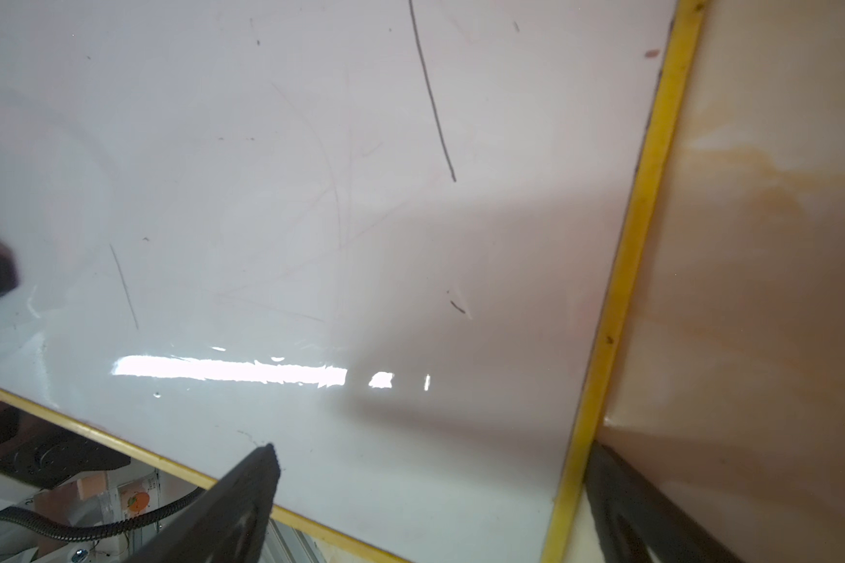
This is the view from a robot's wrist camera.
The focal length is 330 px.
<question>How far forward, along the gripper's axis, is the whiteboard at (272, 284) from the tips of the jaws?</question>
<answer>4.9cm</answer>
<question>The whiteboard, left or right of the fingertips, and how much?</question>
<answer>left by 6.0cm</answer>
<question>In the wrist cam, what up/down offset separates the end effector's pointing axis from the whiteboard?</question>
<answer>up by 3.2cm</answer>
